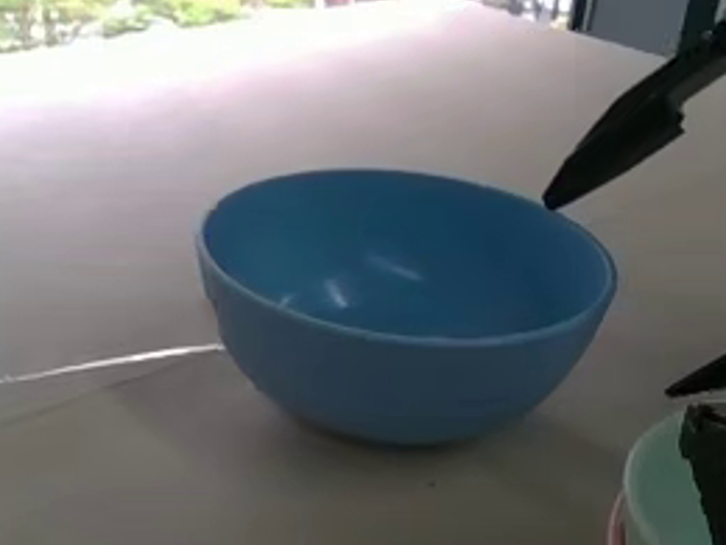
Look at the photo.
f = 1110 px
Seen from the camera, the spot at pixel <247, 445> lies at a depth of 33.7 centimeters.
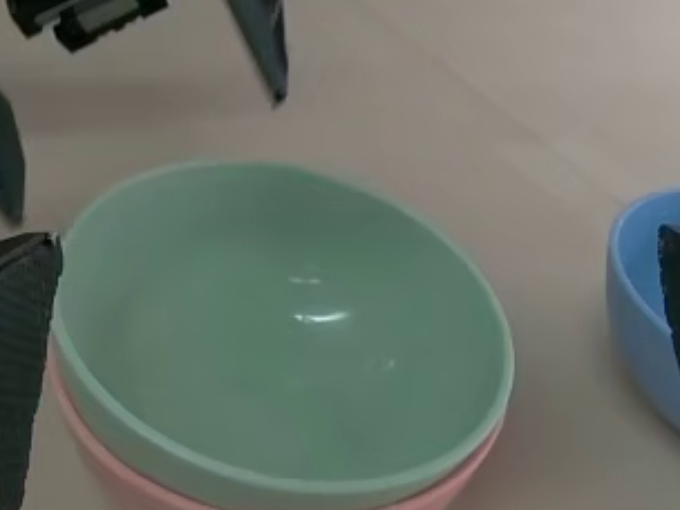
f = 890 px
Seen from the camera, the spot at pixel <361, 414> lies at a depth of 30.0 centimeters.
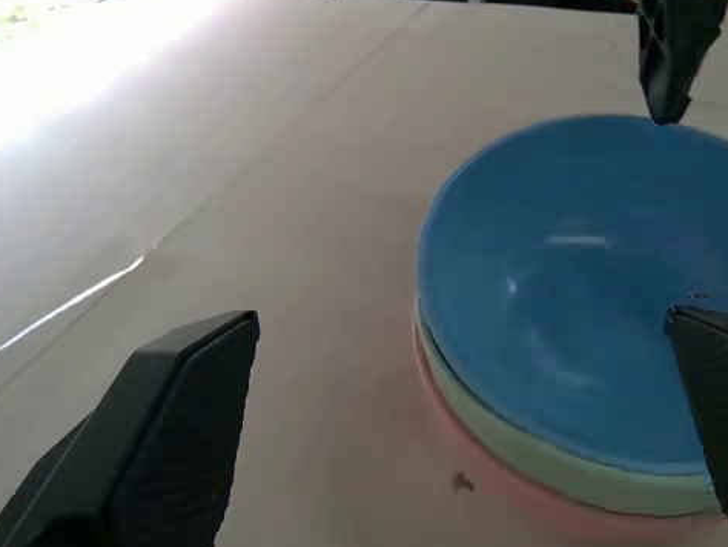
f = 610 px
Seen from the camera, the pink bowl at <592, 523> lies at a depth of 20.1 centimeters.
